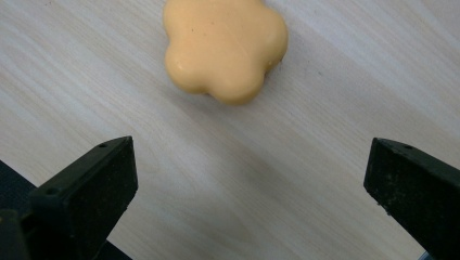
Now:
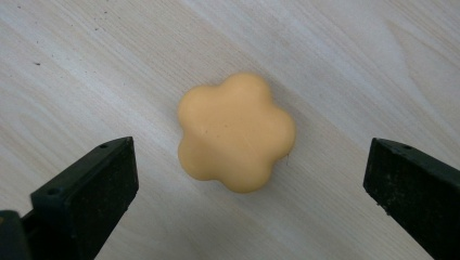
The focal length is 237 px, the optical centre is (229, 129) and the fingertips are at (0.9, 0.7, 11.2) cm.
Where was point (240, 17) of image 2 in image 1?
out of view
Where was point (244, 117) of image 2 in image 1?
[231, 13]
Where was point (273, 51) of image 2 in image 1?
out of view
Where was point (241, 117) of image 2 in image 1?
[228, 13]
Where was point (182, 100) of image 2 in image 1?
[167, 2]
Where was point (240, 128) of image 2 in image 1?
[227, 25]
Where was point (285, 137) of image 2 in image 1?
[276, 35]
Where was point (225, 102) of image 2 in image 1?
out of view
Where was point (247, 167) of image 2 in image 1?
[237, 67]
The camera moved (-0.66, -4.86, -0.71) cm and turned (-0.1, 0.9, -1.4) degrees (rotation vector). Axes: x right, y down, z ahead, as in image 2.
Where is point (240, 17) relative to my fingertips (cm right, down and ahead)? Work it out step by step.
Same point in image 1: out of view, so can't triangulate
Estimated depth: about 14.7 cm
Right of the camera = (x - centre x) * depth / focal length = (240 - 229) * 14.7 / 237 = 0.7 cm
Down from the camera = (y - centre y) * depth / focal length = (17 - 129) * 14.7 / 237 = -6.9 cm
From the fingertips = (right, down, depth) - fingertips = (0.7, -6.9, 14.7) - (0.9, 0.7, 11.2) = (-0.2, -7.6, 3.5) cm
Is that point where the fingertips would close? no
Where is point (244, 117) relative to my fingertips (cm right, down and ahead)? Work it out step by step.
Same point in image 1: (231, 13)
Lens distortion: small
Without the rotation = (231, 13) rotated by (0.1, -0.9, 1.4) degrees = (230, 13)
Disparity in y = 13 - 117 = -104 px
Pixels from centre = 13 - 129 = -116 px
Depth = (focal length * move down - pixels from centre * move ahead) / disparity = (237 * (-4.86) - (-116) * (-0.71)) / (-104) = (-1151.82 - 82.36) / (-104) = -1234.18 / (-104) = 11.9 cm
Right of the camera = (x - centre x) * depth / focal length = (244 - 229) * 11.9 / 237 = 0.8 cm
Down from the camera = (y - centre y) * depth / focal length = (117 - 129) * 11.9 / 237 = -0.6 cm
From the fingertips = (right, down, depth) - fingertips = (0.8, -0.6, 11.9) - (0.9, 0.7, 11.2) = (-0.1, -1.3, 0.7) cm
Is that point where the fingertips would close? maybe
